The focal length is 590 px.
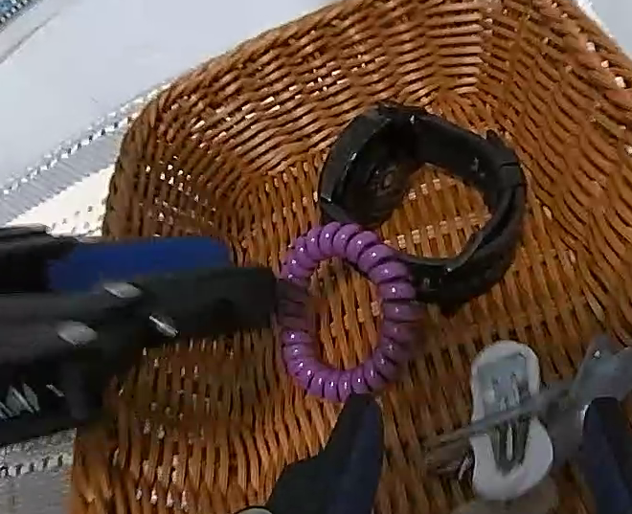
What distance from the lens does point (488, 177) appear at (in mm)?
189

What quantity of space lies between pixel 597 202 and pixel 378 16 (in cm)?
13.6

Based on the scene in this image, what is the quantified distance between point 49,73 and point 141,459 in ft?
1.175

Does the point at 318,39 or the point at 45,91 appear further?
the point at 45,91

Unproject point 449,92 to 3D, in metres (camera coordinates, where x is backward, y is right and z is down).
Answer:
(-0.261, 0.059, -0.077)

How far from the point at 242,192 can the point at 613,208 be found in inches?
6.88

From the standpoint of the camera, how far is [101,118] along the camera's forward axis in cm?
44.6

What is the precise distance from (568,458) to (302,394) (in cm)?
9.0

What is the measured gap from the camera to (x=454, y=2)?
23.9cm

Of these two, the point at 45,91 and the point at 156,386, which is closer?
the point at 156,386

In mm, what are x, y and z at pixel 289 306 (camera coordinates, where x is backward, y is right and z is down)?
(-187, -9, 16)

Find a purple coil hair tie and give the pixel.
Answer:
(344, 235)

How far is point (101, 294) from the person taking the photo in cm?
12.7

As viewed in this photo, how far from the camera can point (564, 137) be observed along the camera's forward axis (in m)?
0.180

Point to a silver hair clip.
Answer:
(506, 390)

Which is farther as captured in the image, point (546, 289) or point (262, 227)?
point (262, 227)

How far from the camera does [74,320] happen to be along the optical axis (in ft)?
0.376

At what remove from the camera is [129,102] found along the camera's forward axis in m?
0.427

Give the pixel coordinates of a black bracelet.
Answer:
(487, 179)

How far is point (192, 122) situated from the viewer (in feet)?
0.881
